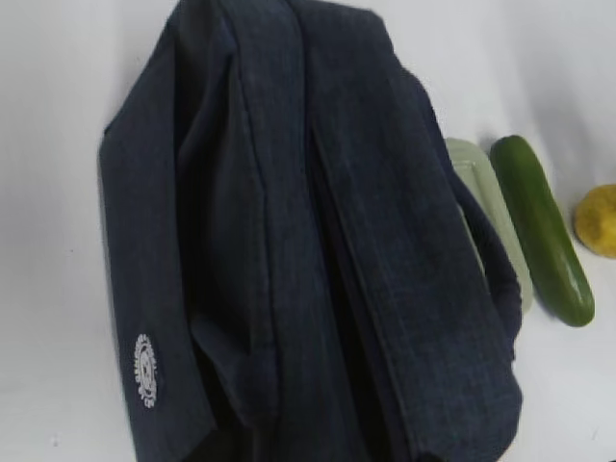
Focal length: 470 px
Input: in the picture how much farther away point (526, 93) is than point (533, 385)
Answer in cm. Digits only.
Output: 9.6
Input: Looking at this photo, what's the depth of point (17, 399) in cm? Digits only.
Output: 29.8
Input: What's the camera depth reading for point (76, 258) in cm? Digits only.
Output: 33.3
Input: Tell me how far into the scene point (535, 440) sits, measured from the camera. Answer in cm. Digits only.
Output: 41.0
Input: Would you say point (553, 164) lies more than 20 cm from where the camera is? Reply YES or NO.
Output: YES
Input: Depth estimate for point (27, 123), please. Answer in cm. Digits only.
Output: 34.9
